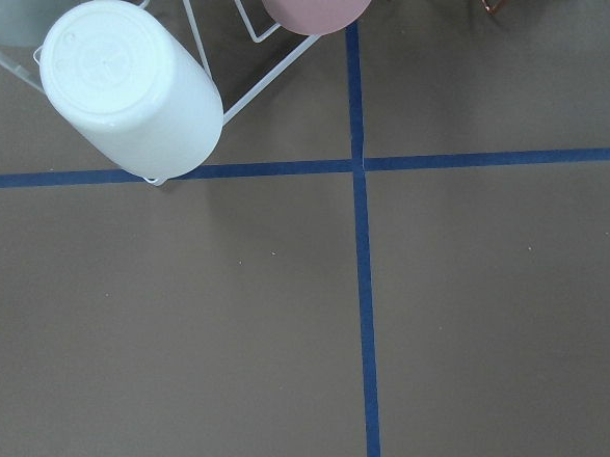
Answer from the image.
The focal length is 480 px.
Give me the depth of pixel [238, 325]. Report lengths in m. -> Roughly 0.356 m.
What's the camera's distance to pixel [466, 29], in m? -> Roughly 0.371 m.
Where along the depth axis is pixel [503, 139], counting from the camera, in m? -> Roughly 0.367 m.
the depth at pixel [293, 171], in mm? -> Roughly 363 mm.
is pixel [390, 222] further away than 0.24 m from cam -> Yes.
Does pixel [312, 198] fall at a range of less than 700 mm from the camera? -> Yes.
